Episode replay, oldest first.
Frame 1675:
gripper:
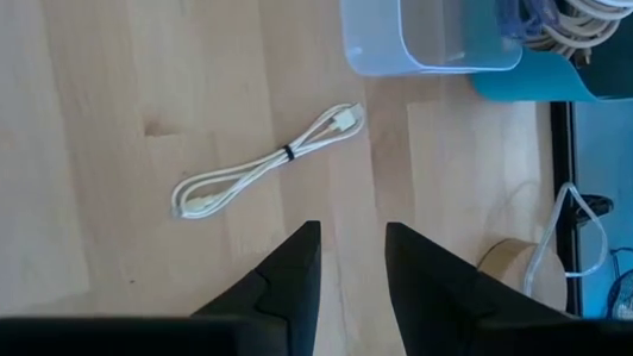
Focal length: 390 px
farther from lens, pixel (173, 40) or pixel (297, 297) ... Pixel (173, 40).
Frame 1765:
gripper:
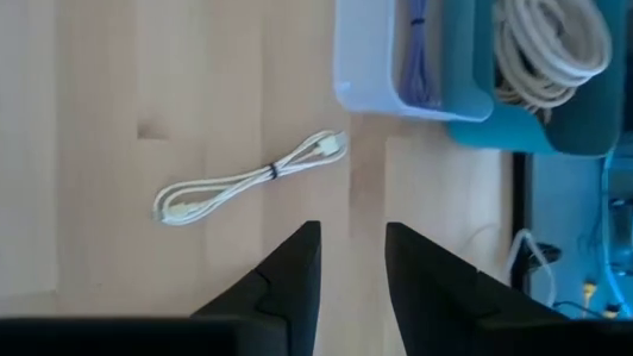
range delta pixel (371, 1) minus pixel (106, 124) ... 53 millimeters.
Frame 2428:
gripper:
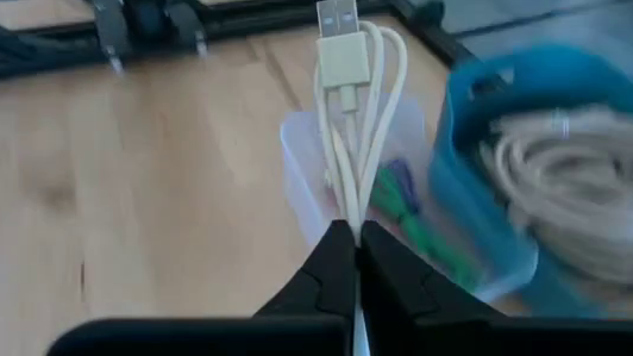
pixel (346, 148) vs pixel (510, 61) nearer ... Pixel (346, 148).
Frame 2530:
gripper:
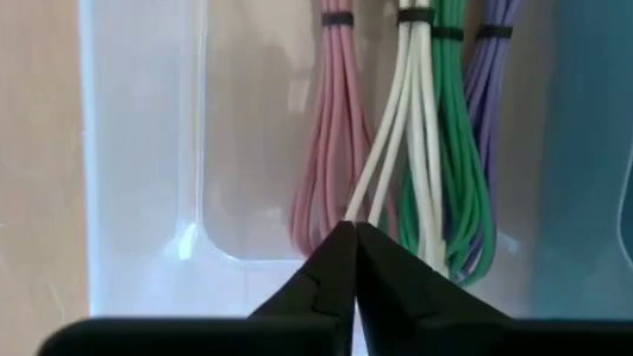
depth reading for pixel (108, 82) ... 131 millimeters.
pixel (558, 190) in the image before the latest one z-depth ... 277 millimeters.
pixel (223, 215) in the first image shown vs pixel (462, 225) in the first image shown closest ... Pixel (223, 215) in the first image shown.
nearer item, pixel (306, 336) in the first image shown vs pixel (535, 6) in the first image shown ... Pixel (306, 336) in the first image shown.
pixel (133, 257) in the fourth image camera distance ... 146 millimeters.
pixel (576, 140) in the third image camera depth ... 343 millimeters.
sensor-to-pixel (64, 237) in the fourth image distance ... 139 millimeters.
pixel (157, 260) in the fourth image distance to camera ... 148 millimeters.
